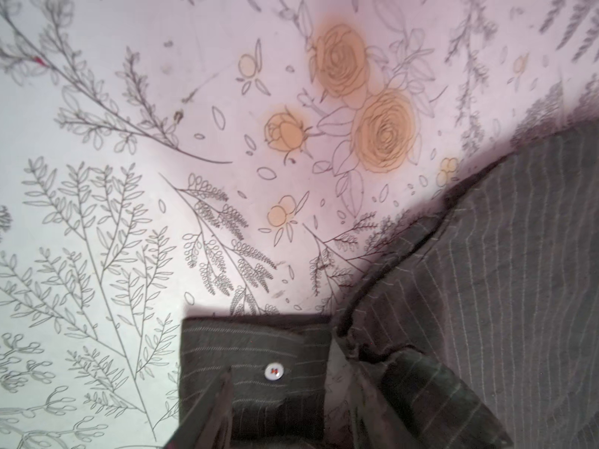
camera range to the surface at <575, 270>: 0.23 meters
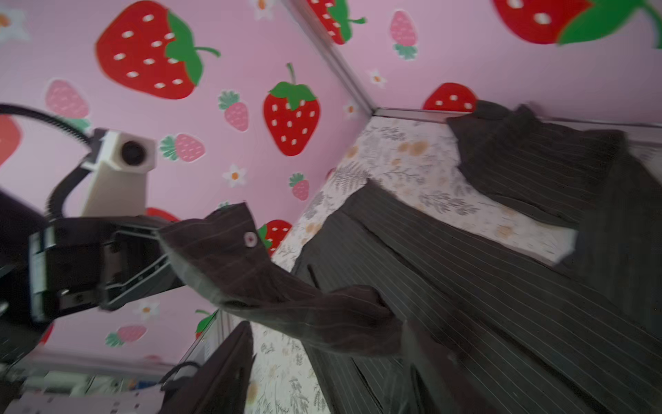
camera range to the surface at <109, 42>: 0.46 meters
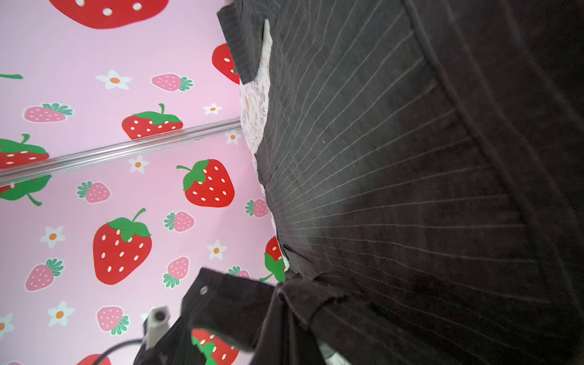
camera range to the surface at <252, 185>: 0.79 meters
